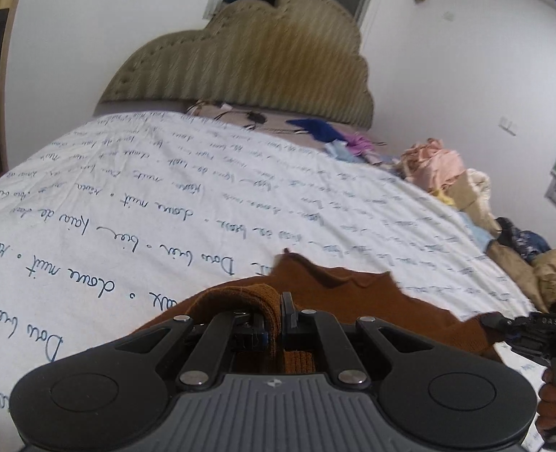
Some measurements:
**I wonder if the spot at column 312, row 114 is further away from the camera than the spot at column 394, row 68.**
no

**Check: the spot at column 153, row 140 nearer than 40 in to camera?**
yes

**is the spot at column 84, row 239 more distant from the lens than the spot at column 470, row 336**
no

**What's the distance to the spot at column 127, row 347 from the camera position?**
2.7 in

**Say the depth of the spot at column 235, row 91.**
45.8 in

